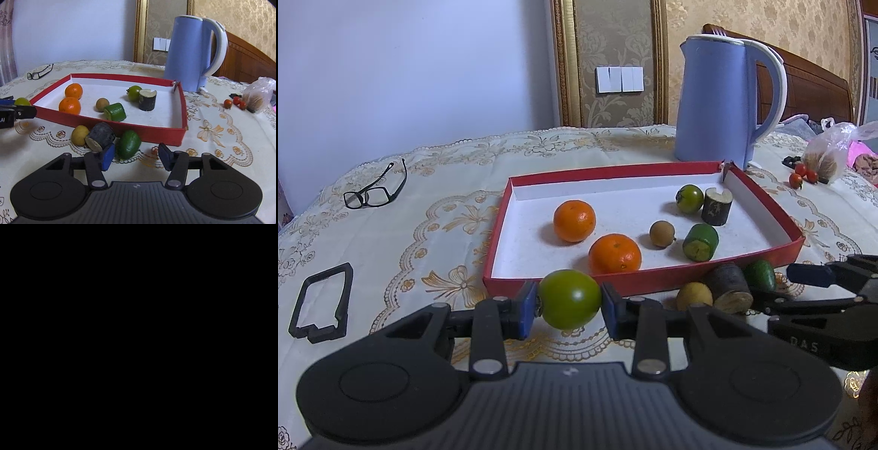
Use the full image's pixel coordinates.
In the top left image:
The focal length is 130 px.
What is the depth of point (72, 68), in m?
0.518
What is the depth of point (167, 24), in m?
0.697
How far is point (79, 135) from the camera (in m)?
0.163
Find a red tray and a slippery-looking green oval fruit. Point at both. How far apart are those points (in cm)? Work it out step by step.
Red tray: at (151, 132), depth ≈ 17.3 cm
Slippery-looking green oval fruit: at (128, 144), depth ≈ 15.2 cm
Difference across the image ≈ 3.2 cm
Depth difference = 17.3 - 15.2 = 2.1 cm
Total distance = √(difference across the image² + depth difference²) = √(3.2² + 2.1²) = 3.8 cm
